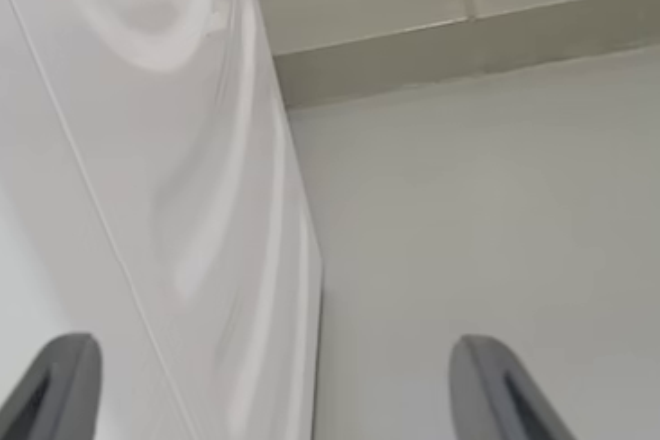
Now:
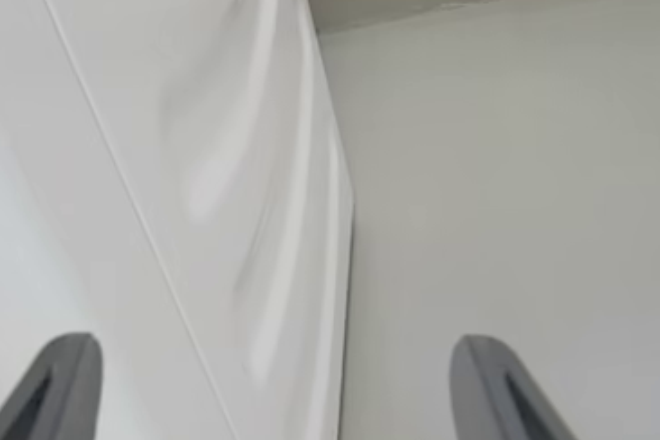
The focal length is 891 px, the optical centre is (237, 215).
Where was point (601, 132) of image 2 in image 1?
[551, 206]
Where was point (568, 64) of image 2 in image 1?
[522, 142]
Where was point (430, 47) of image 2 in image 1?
[396, 124]
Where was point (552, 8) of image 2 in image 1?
[508, 89]
